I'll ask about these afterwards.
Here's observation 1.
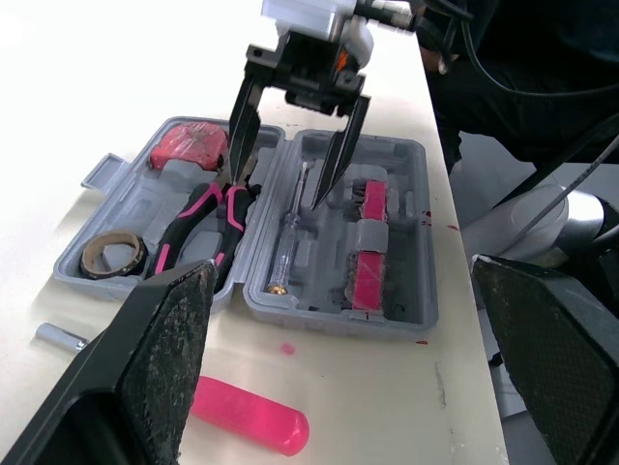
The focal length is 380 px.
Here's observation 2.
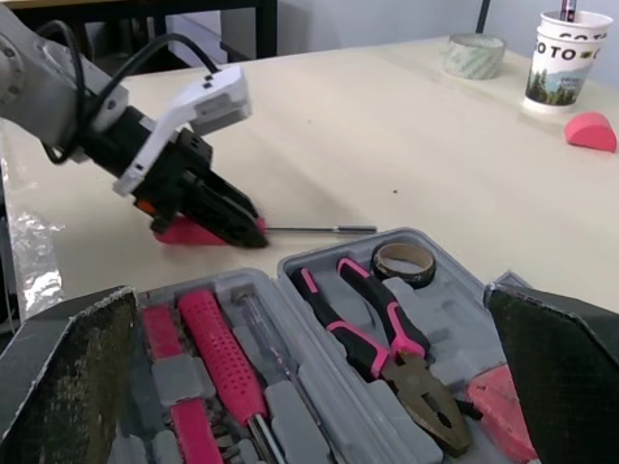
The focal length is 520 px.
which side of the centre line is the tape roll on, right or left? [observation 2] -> right
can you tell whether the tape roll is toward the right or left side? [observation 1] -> left
